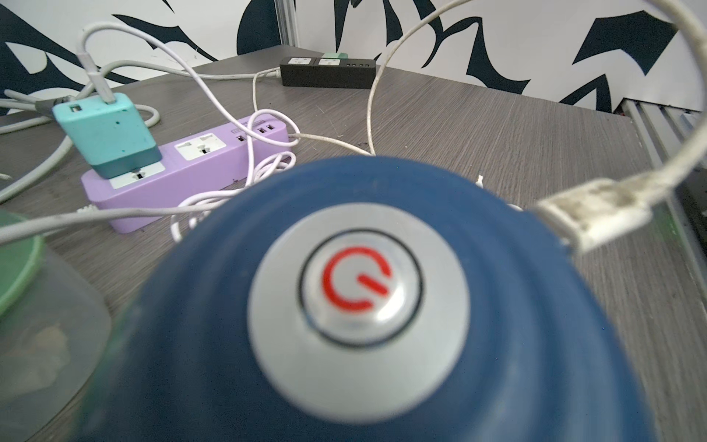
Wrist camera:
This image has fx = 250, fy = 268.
pre-approach TCP alignment for the purple power strip at (198,168): left 135 mm; up 26 mm
left or right from the fingertips to the dark blue grinder at (230,363): left
forward distance from the gripper tips along the gripper's pointing direction to the purple power strip at (198,168): 137 mm
depth at the dark blue grinder at (230,363): 68 mm
